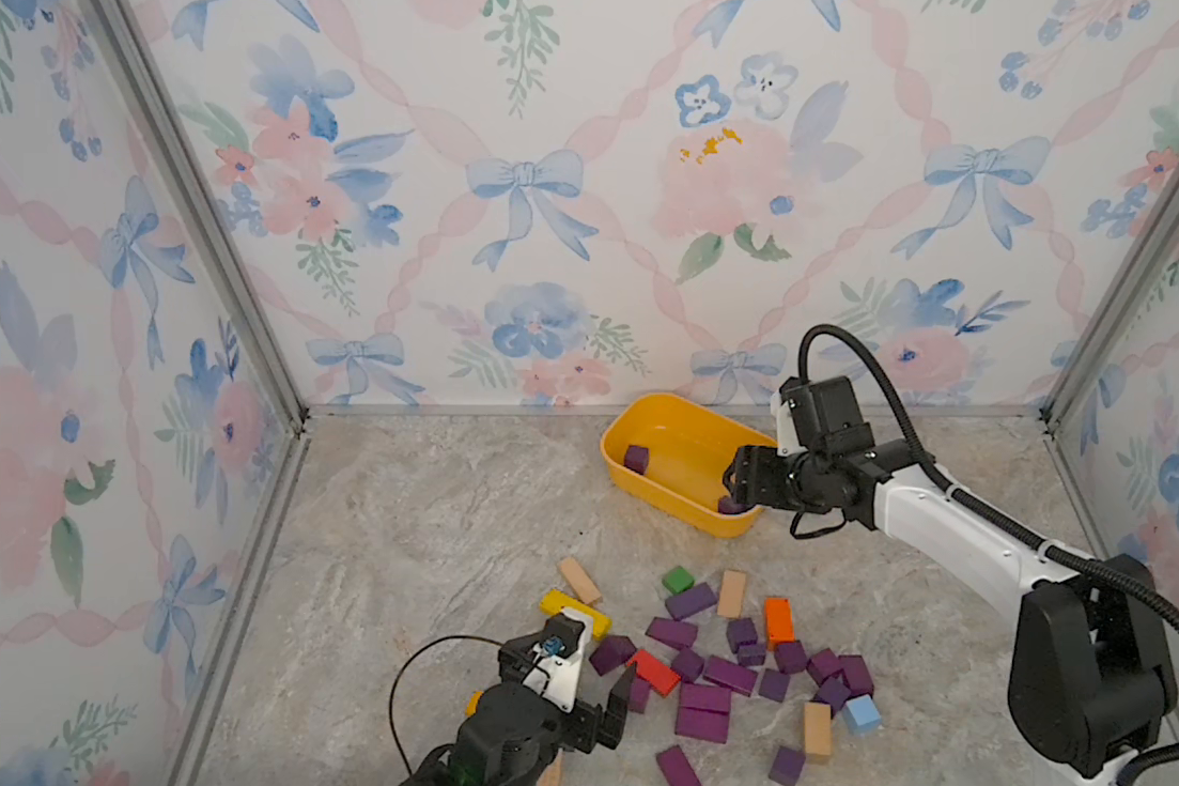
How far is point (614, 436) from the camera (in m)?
1.114
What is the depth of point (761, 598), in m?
1.022
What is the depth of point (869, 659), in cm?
97.6
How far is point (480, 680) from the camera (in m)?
0.952
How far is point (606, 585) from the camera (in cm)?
103.7
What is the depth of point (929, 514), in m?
0.645
